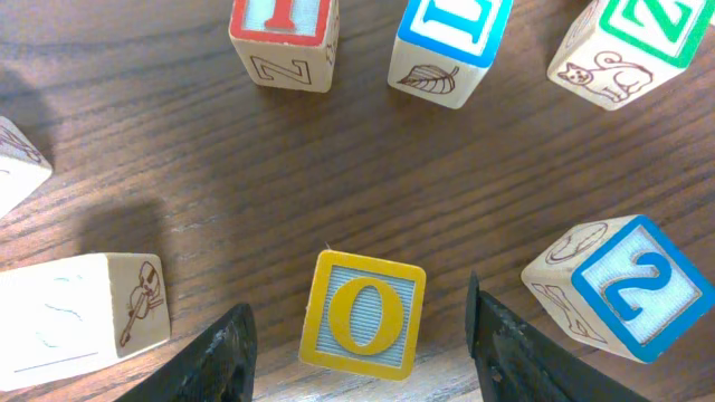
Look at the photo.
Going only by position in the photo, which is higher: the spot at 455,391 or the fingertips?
the fingertips
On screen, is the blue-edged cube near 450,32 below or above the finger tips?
above
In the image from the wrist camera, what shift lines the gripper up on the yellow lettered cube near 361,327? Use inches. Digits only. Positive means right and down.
0.1, -0.1
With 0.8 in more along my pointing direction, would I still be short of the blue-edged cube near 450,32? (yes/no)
yes
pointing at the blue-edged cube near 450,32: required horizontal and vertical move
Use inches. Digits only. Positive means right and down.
1.1, -2.8
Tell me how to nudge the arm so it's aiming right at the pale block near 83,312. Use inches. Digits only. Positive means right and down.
-2.8, -0.2
